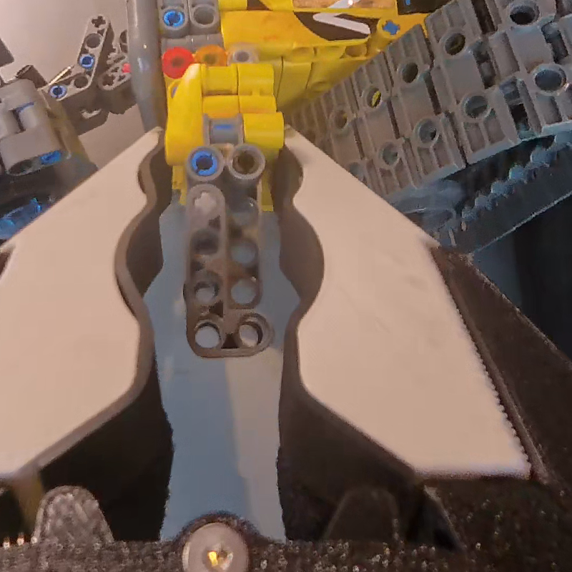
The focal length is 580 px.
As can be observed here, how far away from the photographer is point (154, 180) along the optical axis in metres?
0.113

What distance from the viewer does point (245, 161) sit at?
11.2cm

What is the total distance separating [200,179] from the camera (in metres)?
0.106

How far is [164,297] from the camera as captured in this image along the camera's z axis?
8.68 inches

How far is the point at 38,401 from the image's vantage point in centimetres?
7.1
